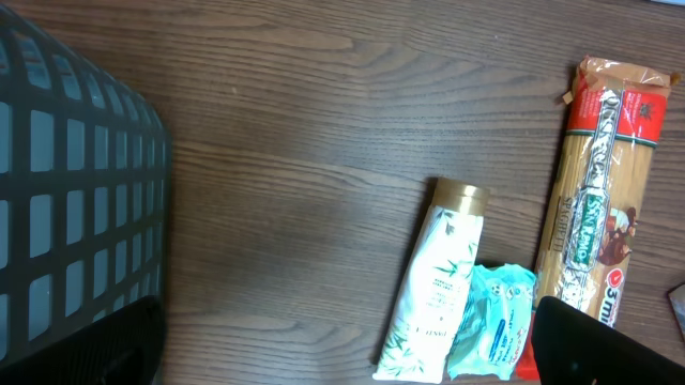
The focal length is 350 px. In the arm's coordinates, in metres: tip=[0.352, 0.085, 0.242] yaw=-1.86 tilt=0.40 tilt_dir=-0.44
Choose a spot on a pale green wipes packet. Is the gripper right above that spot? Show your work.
Pale green wipes packet: at (488, 345)
Where the gripper would land: (326, 213)
Gap right in the image ≈ 0.155 m
Gap up in the image ≈ -0.125 m
Image right, in the arm's axes = (cos(yaw), sin(yaw)) = (cos(-1.86), sin(-1.86)) = (-0.285, -0.958)
Image up, in the arm's axes = (-sin(yaw), cos(yaw)) = (0.958, -0.285)
Move = gap right × image right + gap up × image up = 0.155 × (-0.285, -0.958) + (-0.125) × (0.958, -0.285) = (-0.164, -0.113) m
Target = tip + move = (0.352, 0.085) + (-0.164, -0.113) = (0.188, -0.028) m
Length of the move = √((-0.164)² + (-0.113)²) = 0.199 m
Lined up (within 0.02 m)? 0.199 ≥ 0.02, so no
